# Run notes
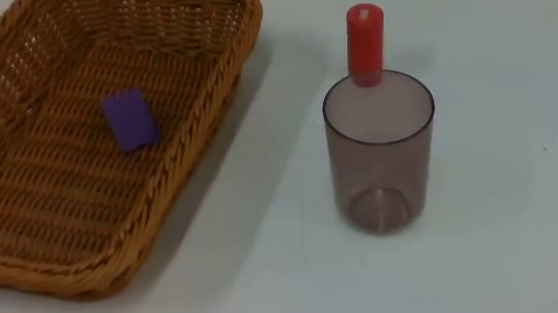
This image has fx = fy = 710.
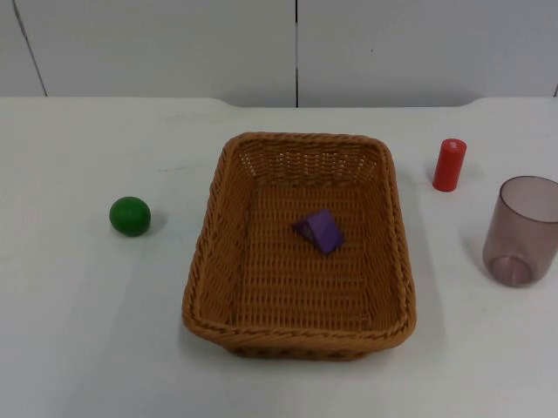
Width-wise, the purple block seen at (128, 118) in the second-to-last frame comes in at 3.3cm.
